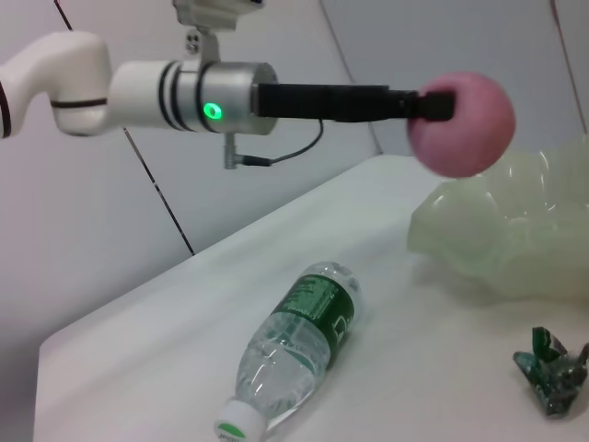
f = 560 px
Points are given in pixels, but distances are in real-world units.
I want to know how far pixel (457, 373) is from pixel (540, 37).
0.355 m.
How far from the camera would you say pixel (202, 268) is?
0.781 m.
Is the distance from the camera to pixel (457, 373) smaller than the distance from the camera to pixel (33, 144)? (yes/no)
Yes.
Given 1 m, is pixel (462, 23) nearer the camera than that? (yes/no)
Yes.
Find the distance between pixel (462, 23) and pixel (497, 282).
0.353 m.
